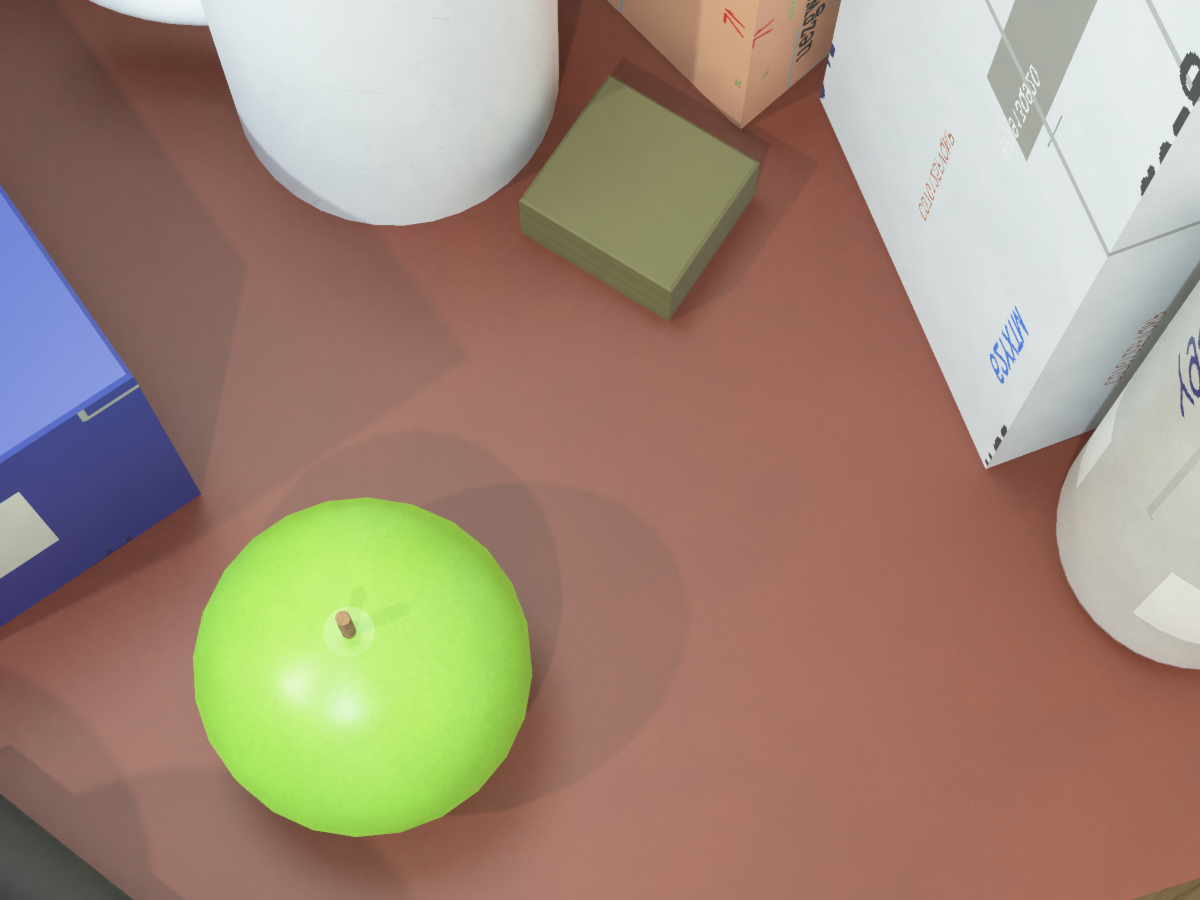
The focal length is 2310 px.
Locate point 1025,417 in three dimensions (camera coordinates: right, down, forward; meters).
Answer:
(0.078, -0.006, 0.423)

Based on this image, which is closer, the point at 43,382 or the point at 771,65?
the point at 43,382

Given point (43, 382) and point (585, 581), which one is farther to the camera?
point (585, 581)

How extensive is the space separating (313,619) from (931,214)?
137mm

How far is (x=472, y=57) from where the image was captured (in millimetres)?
409

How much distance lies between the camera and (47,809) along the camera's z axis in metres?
0.43

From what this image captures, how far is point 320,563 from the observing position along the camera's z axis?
39.1cm

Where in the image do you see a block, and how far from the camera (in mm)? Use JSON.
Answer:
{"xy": [638, 197], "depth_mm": 450}

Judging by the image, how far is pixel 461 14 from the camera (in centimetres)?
39.2

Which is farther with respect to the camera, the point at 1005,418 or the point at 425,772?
the point at 1005,418

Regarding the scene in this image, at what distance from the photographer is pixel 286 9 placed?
1.257ft

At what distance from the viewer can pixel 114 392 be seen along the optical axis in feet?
1.25

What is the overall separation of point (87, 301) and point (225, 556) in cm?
6.1

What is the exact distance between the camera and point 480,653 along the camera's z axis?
0.39 metres

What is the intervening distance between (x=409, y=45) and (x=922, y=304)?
120mm

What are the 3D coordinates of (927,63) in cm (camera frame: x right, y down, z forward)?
(5.6, -6.6, 39.7)

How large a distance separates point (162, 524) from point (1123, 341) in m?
0.18

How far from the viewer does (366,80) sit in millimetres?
404
